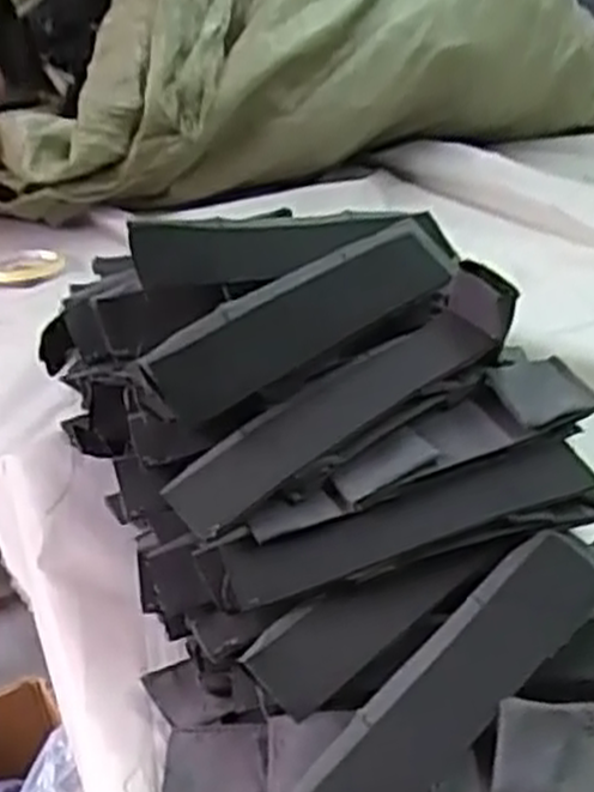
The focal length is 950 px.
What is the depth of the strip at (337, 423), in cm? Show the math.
Edge pixels: (178, 517), (470, 322)
Actual size ≈ 17.5 cm
Size in the image = √((470 − 178)² + (517 − 322)²) = 351 px
Depth = focal length × actual size ÷ size in the image = 950 × 17.5 ÷ 351 = 47.4 cm
